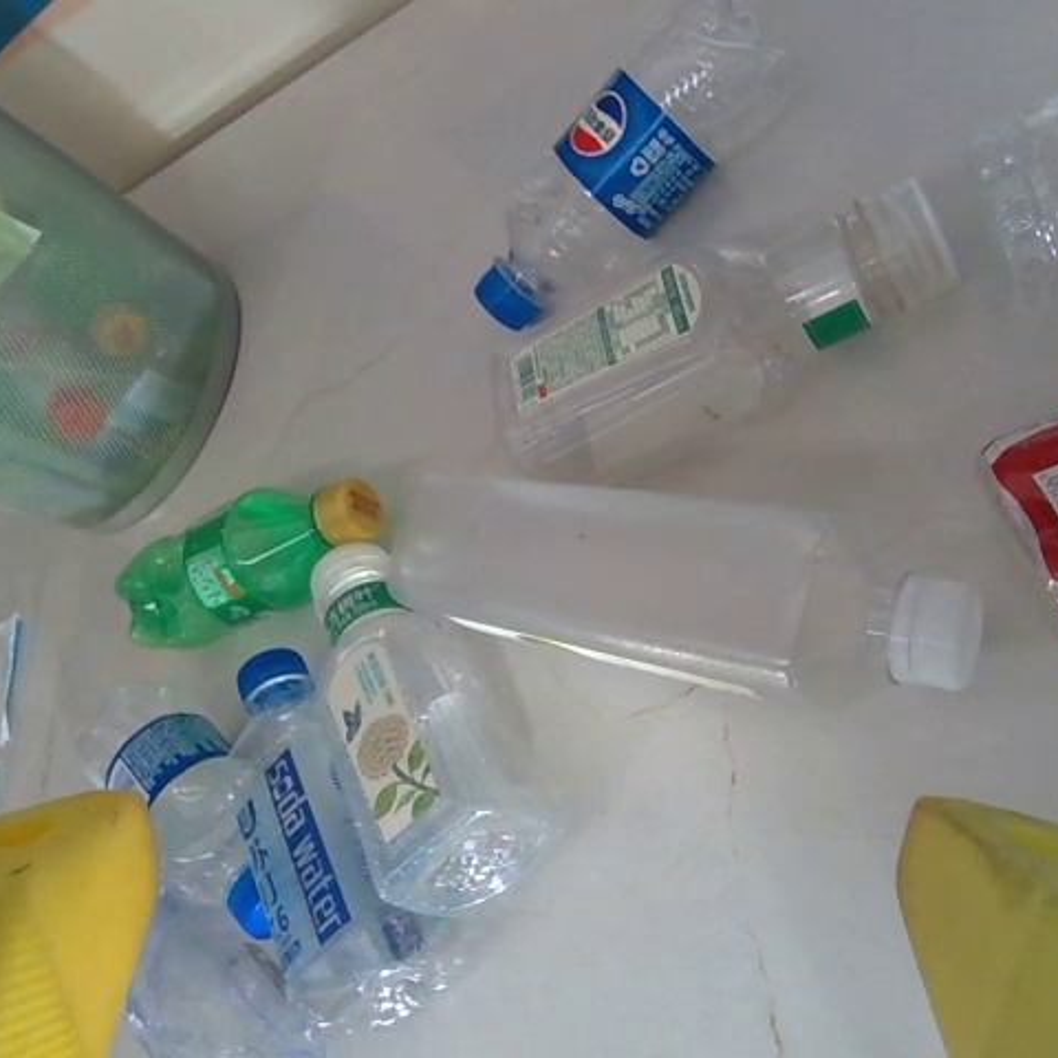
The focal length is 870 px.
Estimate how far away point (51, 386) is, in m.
0.472
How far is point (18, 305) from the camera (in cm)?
44.4
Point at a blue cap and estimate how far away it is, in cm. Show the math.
Position in the image: (243, 898)
Opposite edges: (235, 879), (256, 937)
Apparent size = √((256 - 235)² + (937 - 879)²) = 62 px
Real size ≈ 2.5 cm
Distance = focal length × real size / apparent size = 870 × 2.5 / 62 = 35.1 cm
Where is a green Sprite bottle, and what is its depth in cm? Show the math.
Position in the image: (243, 563)
Opposite edges: (229, 507), (272, 608)
Apparent size = √((272 - 229)² + (608 - 507)²) = 110 px
Real size ≈ 5.2 cm
Distance = focal length × real size / apparent size = 870 × 5.2 / 110 = 41.1 cm
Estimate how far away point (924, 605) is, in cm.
23.3
